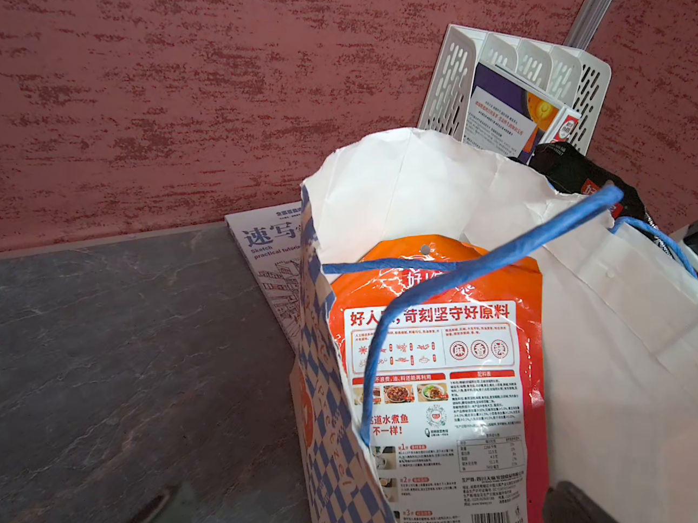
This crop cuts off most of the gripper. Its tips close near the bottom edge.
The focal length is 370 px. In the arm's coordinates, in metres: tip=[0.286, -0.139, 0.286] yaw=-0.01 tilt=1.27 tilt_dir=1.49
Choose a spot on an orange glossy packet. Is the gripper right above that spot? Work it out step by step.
Orange glossy packet: pixel (438, 400)
Going straight down, the gripper lands: below the picture
Error right in the picture ≈ 0.095 m
Error up in the picture ≈ 0.128 m
Picture right, in the arm's axes = (cos(yaw), sin(yaw)) = (cos(-0.01), sin(-0.01)) = (1.000, -0.010)
Picture up, in the arm's axes = (-sin(yaw), cos(yaw)) = (0.010, 1.000)
Move = error right × picture right + error up × picture up = 0.095 × (1.000, -0.010) + 0.128 × (0.010, 1.000) = (0.096, 0.127) m
Target = tip + move = (0.286, -0.139) + (0.096, 0.127) = (0.382, -0.012) m
Length of the move = √(0.096² + 0.127²) = 0.159 m
Lined up (within 0.02 m)? 0.159 ≥ 0.02, so no
